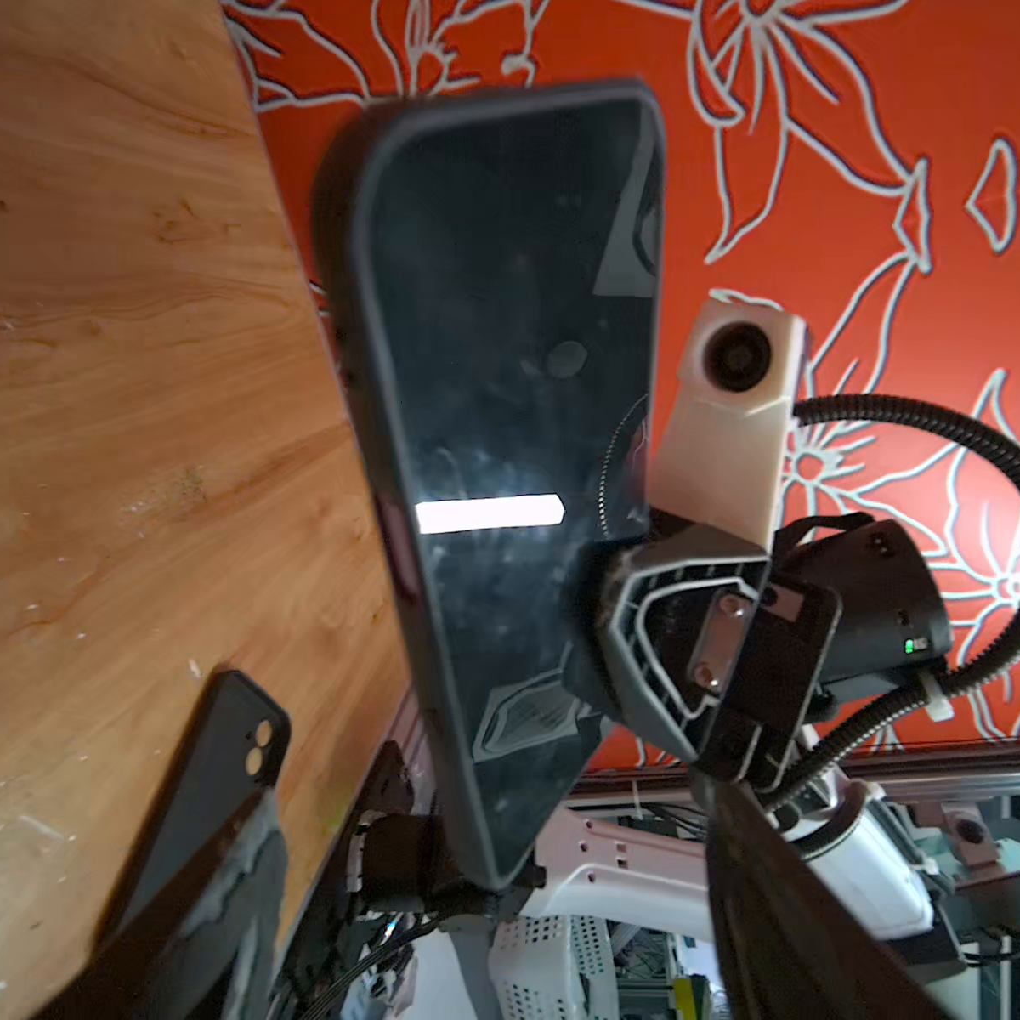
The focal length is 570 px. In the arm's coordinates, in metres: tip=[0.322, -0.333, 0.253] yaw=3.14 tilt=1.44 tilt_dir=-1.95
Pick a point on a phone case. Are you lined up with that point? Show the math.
Phone case: at (354, 308)
Spot straight below the gripper: left of the picture
Offset right in the picture ≈ -0.069 m (as if seen from straight overhead; perspective puts the point's pixel right of the landing spot)
Offset up in the picture ≈ 0.034 m
Picture right, in the arm's axes = (cos(yaw), sin(yaw)) = (cos(3.14), sin(3.14)) = (-1.000, 0.002)
Picture up, in the arm's axes = (-sin(yaw), cos(yaw)) = (-0.002, -1.000)
Move = offset right × picture right + offset up × picture up = -0.069 × (-1.000, 0.002) + 0.034 × (-0.002, -1.000) = (0.069, -0.034) m
Goal = tip + move = (0.322, -0.333) + (0.069, -0.034) = (0.391, -0.367) m
Distance to move = √(0.069² + (-0.034)²) = 0.077 m
Lined up (within 0.02 m)? 0.077 ≥ 0.02, so no
